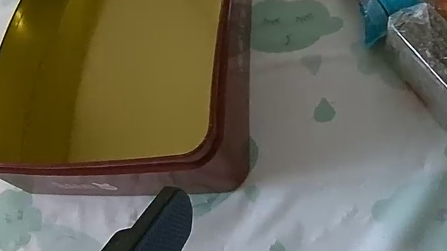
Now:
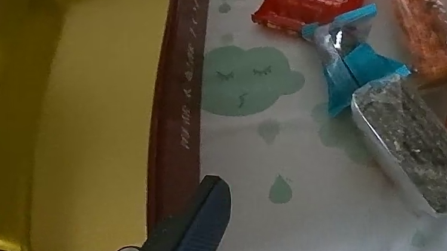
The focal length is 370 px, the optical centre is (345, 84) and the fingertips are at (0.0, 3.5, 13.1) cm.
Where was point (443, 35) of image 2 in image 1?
out of view
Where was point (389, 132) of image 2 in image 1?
[421, 44]
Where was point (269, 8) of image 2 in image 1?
out of view
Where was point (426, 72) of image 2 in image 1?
out of view
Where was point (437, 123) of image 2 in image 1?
out of view
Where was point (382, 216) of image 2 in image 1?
[417, 130]
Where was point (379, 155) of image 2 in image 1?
[412, 72]
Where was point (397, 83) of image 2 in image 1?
[425, 9]
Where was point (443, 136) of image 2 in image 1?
out of view
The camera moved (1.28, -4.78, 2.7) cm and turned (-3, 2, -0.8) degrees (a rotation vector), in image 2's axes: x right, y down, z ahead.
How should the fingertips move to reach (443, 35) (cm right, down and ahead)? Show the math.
Match in image 1: out of view, so can't triangulate
Estimated depth ≈ 19.0 cm
Right of the camera ≈ 5.2 cm
Down from the camera ≈ -2.6 cm
Offset = (right, down, depth) - fingertips = (5.2, -2.6, 19.0) - (0.0, 3.5, 13.1) = (5.2, -6.1, 5.9) cm
Between the fingers? no
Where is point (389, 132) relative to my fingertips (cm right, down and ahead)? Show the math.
Match in image 1: (421, 44)
Lens distortion: small
Without the rotation = (421, 44) rotated by (3, -2, 0.8) degrees = (409, 26)
Disparity in y = 26 - 132 = -106 px
Pixels from centre = 26 - 84 = -58 px
Depth = (focal length * move down - pixels from centre * move ahead) / disparity = (370 * (-4.78) - (-58) * 2.7) / (-106) = (-1768.6 - (-156.6)) / (-106) = -1612 / (-106) = 15.2 cm
Right of the camera = (x - centre x) * depth / focal length = (389 - 345) * 15.2 / 370 = 1.8 cm
Down from the camera = (y - centre y) * depth / focal length = (132 - 84) * 15.2 / 370 = 2.0 cm
Offset = (right, down, depth) - fingertips = (1.8, 2.0, 15.2) - (0.0, 3.5, 13.1) = (1.8, -1.5, 2.1) cm
Between the fingers? no
